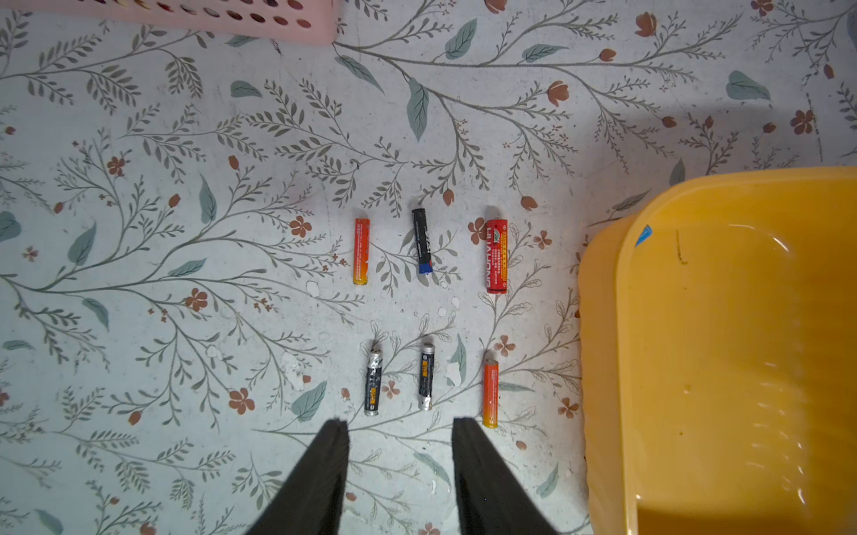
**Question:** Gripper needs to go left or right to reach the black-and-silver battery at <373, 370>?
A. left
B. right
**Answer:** A

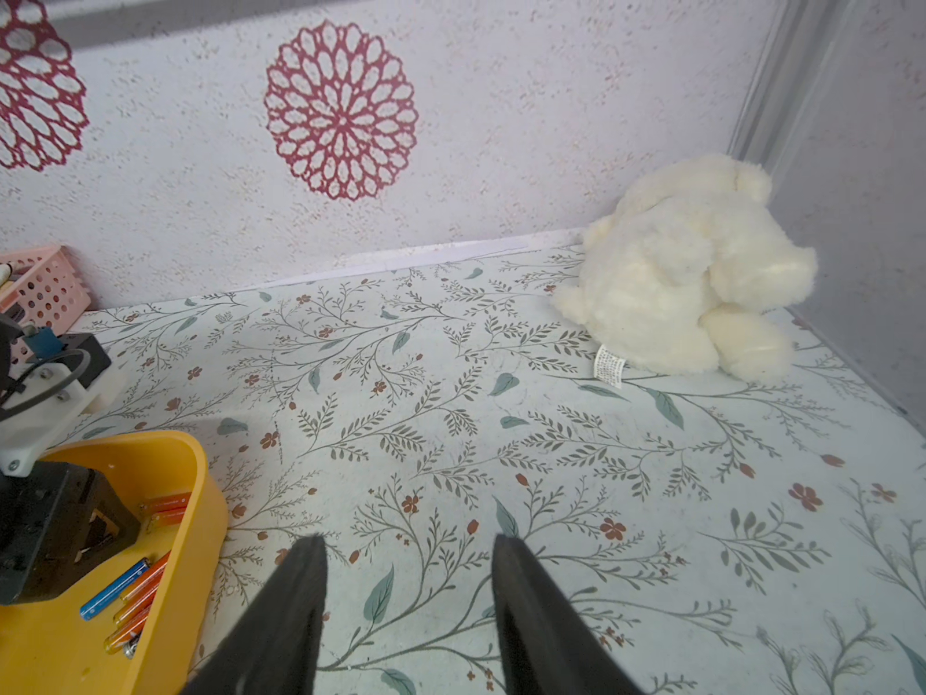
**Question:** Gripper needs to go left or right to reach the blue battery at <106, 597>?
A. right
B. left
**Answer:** B

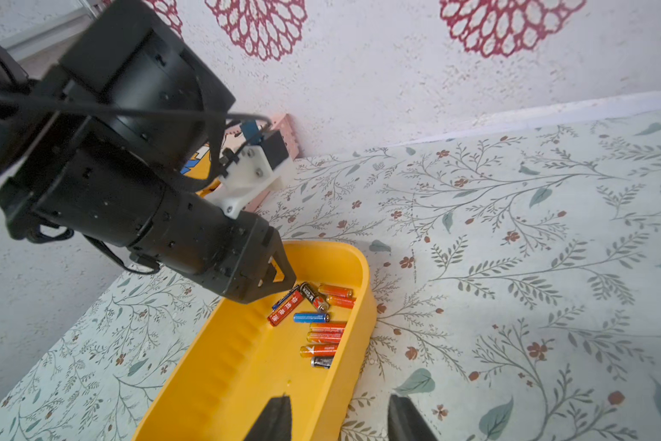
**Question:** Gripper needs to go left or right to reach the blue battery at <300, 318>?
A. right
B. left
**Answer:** B

